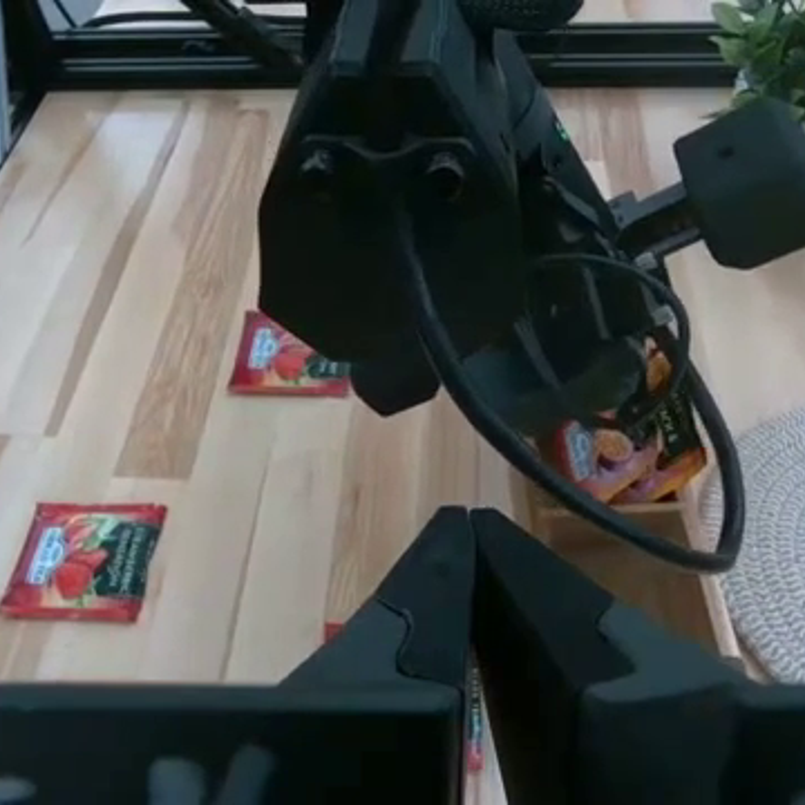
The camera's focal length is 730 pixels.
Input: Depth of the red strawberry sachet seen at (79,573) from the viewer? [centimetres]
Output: 38.0 cm
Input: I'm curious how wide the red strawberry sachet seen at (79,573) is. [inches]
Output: 2.8 in
